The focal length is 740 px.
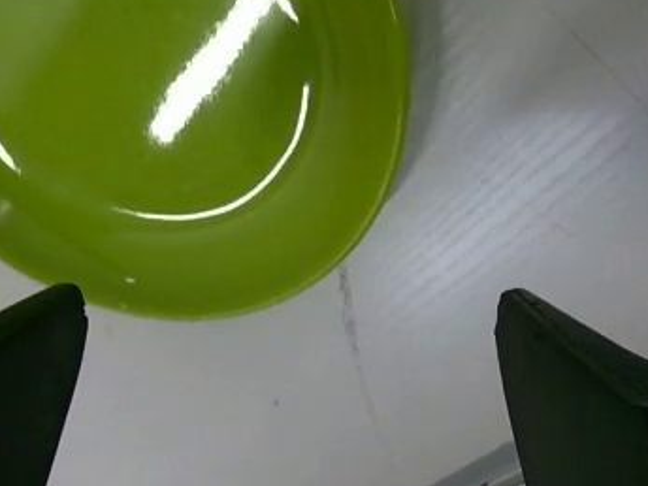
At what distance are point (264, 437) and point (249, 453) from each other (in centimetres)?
1.2

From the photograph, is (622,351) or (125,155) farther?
(125,155)

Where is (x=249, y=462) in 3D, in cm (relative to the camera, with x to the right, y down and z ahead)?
(-2.7, 8.0, 27.5)

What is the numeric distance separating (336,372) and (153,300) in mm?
62

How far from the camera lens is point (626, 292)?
7.64 inches

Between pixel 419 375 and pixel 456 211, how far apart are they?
0.201ft

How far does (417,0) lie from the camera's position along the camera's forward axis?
162 millimetres

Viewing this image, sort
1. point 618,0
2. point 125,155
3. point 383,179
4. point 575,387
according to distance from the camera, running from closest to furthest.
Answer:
1. point 575,387
2. point 618,0
3. point 383,179
4. point 125,155

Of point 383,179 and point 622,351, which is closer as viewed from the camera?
point 622,351

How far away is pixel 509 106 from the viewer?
172mm

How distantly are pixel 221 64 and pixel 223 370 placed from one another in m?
0.111

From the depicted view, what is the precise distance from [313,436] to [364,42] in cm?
14.6

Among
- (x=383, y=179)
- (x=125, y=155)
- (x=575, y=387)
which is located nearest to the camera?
(x=575, y=387)

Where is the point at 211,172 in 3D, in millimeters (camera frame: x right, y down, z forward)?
(-30, -19, 196)

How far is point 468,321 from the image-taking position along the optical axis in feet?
0.694

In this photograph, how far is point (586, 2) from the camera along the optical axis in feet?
0.507

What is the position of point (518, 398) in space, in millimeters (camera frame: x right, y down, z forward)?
(35, 28, 134)

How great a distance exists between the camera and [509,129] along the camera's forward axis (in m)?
0.175

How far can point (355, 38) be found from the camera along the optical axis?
163 mm

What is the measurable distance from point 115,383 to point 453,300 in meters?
0.129

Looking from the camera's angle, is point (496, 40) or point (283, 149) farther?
point (283, 149)

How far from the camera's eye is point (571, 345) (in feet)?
0.356

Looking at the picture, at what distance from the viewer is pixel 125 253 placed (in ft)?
0.706
